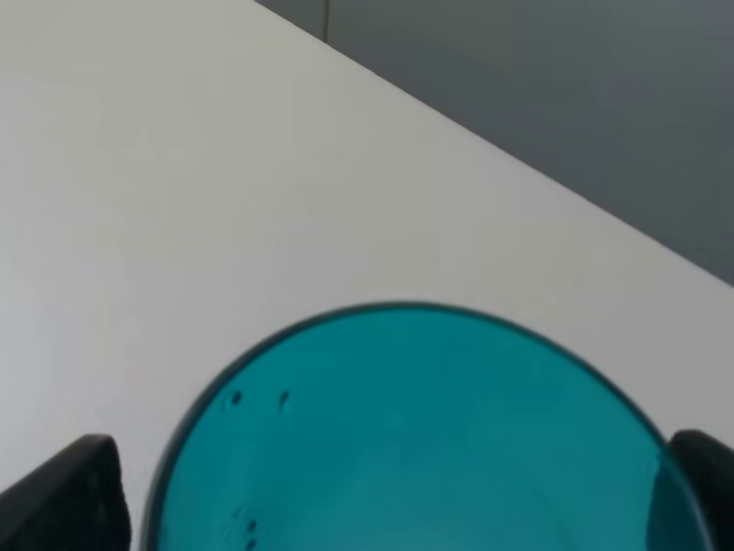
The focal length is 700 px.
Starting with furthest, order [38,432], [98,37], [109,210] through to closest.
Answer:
1. [98,37]
2. [109,210]
3. [38,432]

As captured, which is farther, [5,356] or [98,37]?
[98,37]

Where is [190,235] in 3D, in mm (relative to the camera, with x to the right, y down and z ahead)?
(-63, -14, 245)

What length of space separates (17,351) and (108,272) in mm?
38

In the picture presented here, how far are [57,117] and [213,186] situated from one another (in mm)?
70

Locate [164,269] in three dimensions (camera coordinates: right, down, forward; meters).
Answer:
(-0.068, -0.003, 0.233)

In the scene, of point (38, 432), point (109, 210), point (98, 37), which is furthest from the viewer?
point (98, 37)

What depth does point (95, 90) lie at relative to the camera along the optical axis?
291 millimetres

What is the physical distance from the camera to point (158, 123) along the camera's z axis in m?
0.28

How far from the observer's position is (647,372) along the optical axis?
0.23 metres

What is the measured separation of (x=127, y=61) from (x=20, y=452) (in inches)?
7.37

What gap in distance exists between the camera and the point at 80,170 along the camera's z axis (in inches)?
10.16

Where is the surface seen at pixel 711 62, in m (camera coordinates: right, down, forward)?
(0.167, -0.104, 0.344)

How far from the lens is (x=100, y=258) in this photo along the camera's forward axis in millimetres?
232

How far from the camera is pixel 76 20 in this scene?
326 mm

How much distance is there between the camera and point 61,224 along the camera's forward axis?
0.24 metres

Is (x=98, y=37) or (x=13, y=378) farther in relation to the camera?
(x=98, y=37)

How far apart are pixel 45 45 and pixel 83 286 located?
143 millimetres

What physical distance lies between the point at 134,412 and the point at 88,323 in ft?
0.12

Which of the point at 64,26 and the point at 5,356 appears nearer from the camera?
the point at 5,356

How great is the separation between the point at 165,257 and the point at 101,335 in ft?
0.12

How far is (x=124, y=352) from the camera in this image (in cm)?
20.9

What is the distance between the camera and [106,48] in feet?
1.03
